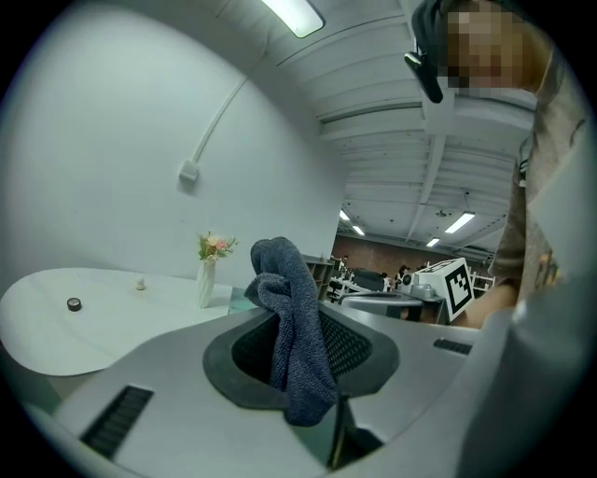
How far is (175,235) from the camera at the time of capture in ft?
2.016

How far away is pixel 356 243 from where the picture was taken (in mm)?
5257

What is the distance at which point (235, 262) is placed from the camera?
0.938 metres

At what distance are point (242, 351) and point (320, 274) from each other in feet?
5.813

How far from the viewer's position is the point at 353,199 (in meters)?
3.380

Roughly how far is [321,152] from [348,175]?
94.5 centimetres

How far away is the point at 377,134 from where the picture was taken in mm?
1367

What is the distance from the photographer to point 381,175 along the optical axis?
2118 mm

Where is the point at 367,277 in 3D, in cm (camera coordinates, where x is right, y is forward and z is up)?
(189.6, 351.0, -108.8)

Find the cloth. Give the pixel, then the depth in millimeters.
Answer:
(290, 335), 88 millimeters

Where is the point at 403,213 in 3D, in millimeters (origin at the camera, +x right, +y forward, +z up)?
(2747, 3148, 632)

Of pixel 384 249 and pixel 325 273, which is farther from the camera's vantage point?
pixel 384 249

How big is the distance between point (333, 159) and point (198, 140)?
65.08 inches

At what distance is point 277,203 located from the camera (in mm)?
1145

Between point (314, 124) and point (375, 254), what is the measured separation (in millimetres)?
4965

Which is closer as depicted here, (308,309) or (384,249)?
(308,309)

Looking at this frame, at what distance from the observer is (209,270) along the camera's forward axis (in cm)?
49.6

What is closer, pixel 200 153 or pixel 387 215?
pixel 200 153
